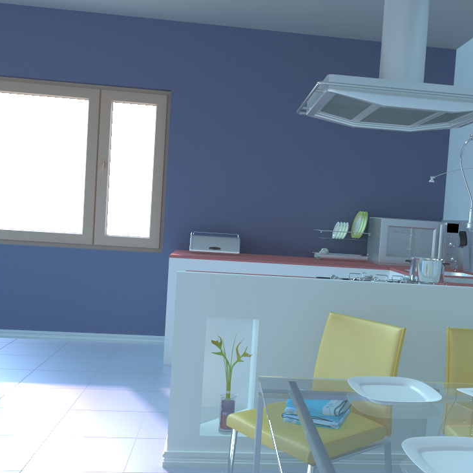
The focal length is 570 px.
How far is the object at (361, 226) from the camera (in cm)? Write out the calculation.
Opposite edges: (364, 211), (360, 236)
Actual span ≈ 19.6 cm
Span in pixels = √((364 − 360)² + (236 − 211)²) = 25 px
Distance = focal length × actual span / span in pixels = 570 × 19.6 / 25 = 446.9 cm
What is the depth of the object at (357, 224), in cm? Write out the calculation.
Opposite edges: (358, 211), (356, 238)
Actual span ≈ 20.7 cm
Span in pixels = √((358 − 356)² + (238 − 211)²) = 27 px
Distance = focal length × actual span / span in pixels = 570 × 20.7 / 27 = 437.0 cm
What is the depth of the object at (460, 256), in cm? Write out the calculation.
Opposite edges: (459, 246), (459, 271)
Actual span ≈ 18.4 cm
Span in pixels = 271 − 246 = 25 px
Distance = focal length × actual span / span in pixels = 570 × 18.4 / 25 = 419.5 cm
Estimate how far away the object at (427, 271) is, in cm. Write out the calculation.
Opposite edges: (406, 261), (444, 263)
Actual span ≈ 17.6 cm
Span in pixels = √((444 − 406)² + (263 − 261)²) = 38 px
Distance = focal length × actual span / span in pixels = 570 × 17.6 / 38 = 264.0 cm
